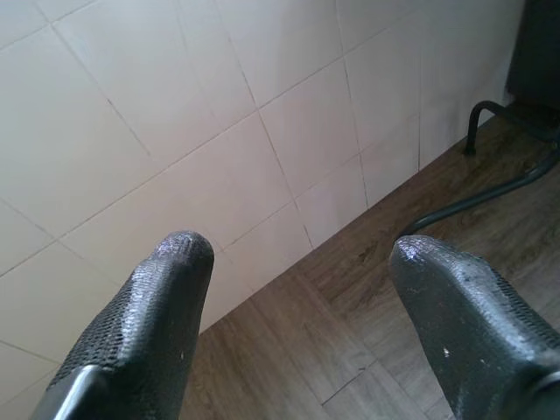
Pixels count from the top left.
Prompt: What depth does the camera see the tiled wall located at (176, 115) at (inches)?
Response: Approximately 21.0 inches.

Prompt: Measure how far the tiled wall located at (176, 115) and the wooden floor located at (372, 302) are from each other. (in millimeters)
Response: Approximately 581 millimeters.

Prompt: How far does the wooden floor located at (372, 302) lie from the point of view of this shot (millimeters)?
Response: Approximately 814 millimeters.

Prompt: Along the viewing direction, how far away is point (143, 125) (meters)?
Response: Approximately 0.517 meters.

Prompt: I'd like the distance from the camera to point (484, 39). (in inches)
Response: Approximately 32.9 inches.

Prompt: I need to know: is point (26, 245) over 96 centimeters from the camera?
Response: No.

